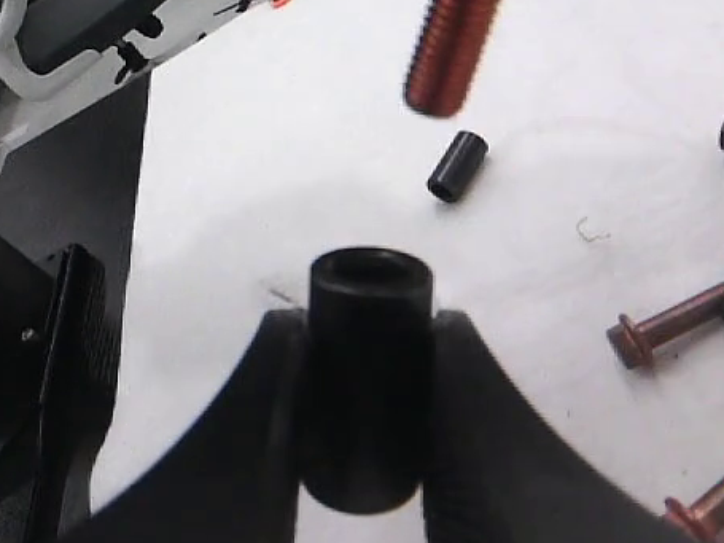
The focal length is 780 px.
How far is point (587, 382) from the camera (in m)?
0.282
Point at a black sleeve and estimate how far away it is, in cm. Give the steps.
Pixel: (366, 368)
Edges: (359, 515), (376, 248)
Span in the image = sqrt((376 - 359)^2 + (515 - 248)^2) = 268 px
Real span ≈ 3.7 cm
Depth = focal length * real span / span in the image = 780 * 3.7 / 268 = 10.8 cm
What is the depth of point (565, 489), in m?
0.074
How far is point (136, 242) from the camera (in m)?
0.500
